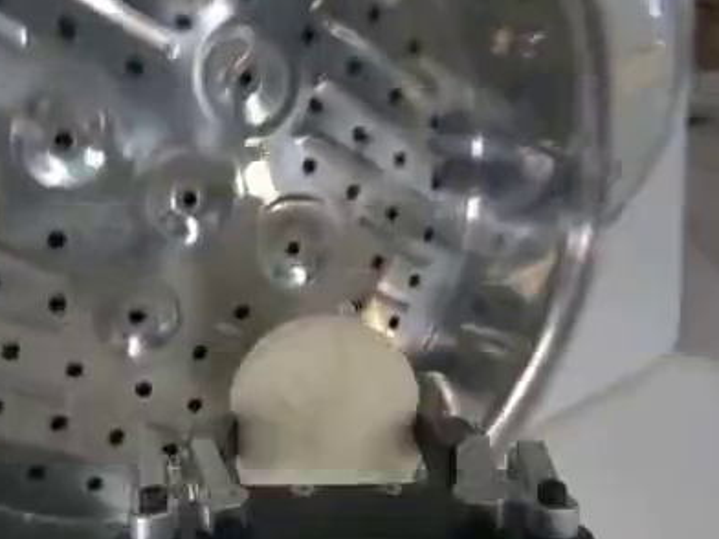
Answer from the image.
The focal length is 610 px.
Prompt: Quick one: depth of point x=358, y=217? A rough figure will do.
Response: Around 28 centimetres

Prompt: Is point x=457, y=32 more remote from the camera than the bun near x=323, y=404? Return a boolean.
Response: True

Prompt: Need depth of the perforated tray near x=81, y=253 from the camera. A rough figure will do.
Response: Around 22 centimetres

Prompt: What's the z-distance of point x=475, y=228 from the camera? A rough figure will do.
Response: Around 30 centimetres

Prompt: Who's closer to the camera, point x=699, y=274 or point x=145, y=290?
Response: Point x=145, y=290

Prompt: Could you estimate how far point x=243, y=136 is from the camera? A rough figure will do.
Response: Around 24 centimetres

